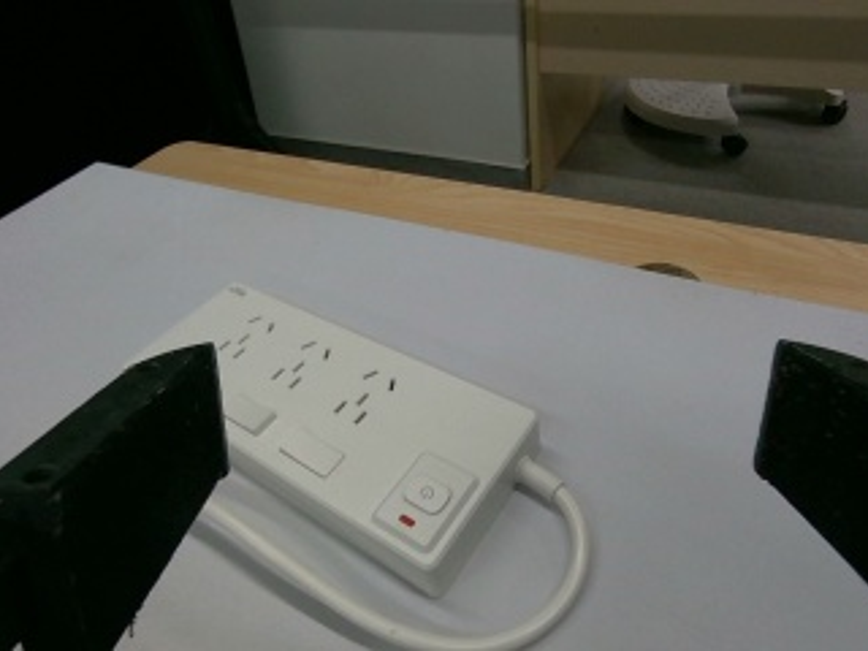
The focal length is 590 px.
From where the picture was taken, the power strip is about 26.0 centimetres away.
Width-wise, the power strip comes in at 8.7 centimetres.
